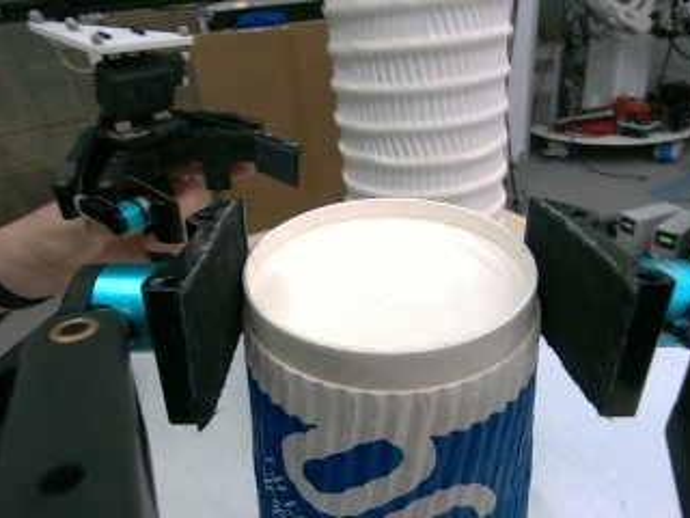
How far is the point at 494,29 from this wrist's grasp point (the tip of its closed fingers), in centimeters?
12.5

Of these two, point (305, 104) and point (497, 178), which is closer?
point (497, 178)

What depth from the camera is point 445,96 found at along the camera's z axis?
18.1 centimetres

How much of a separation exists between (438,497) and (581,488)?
258 millimetres

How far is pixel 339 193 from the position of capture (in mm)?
2140

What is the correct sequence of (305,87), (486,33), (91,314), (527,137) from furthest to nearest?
(527,137), (305,87), (486,33), (91,314)

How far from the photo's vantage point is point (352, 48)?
0.609 feet

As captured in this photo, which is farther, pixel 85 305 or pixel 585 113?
pixel 585 113

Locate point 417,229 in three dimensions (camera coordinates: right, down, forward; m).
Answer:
(0.018, -0.007, 0.116)

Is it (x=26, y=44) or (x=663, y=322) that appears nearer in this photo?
(x=663, y=322)

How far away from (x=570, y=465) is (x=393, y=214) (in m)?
0.262

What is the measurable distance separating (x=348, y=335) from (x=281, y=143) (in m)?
0.239

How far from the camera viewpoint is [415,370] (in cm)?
7.5

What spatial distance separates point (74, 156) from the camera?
26.4 cm

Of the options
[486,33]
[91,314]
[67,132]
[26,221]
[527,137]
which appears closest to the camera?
[91,314]

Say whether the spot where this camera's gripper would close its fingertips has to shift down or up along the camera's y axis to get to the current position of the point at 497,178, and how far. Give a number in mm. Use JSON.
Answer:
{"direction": "up", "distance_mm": 43}

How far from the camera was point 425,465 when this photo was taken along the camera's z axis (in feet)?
0.266

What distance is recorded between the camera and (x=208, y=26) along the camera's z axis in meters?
1.901

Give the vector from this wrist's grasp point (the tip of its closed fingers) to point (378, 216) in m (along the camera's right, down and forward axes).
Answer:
(-0.001, -0.018, 0.015)

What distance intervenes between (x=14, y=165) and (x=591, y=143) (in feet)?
9.480

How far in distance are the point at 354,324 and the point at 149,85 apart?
0.260 metres

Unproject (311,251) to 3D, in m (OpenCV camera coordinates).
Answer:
(-0.007, -0.002, 0.105)

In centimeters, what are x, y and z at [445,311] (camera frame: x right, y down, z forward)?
(1.8, 1.0, 8.5)

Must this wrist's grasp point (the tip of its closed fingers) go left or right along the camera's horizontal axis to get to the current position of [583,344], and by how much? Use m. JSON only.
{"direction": "right", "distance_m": 0.033}

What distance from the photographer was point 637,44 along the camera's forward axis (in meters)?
2.563

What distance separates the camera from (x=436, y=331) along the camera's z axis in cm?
8.0

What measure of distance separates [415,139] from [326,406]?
136 millimetres
